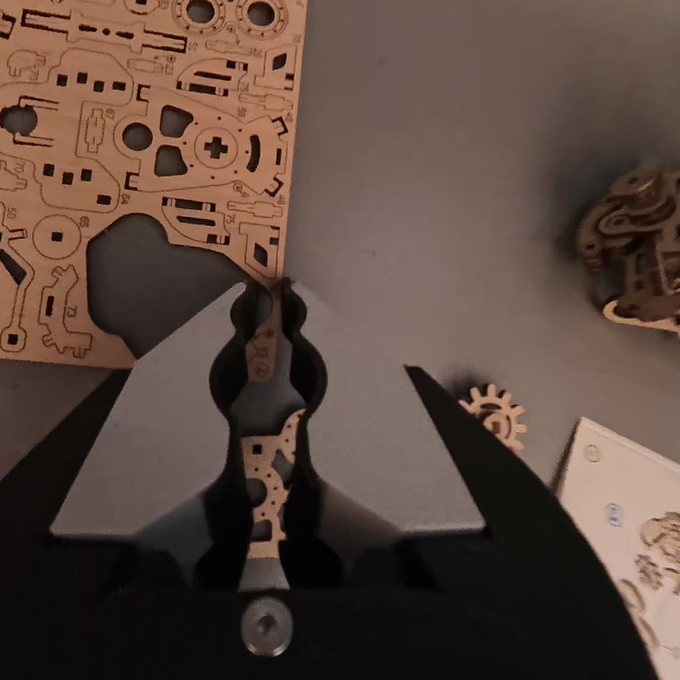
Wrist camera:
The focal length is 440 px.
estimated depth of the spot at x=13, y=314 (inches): 5
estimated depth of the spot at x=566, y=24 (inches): 8
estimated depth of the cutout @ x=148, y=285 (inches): 6
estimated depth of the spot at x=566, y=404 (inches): 8
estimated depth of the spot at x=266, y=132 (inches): 6
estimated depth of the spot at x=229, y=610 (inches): 2
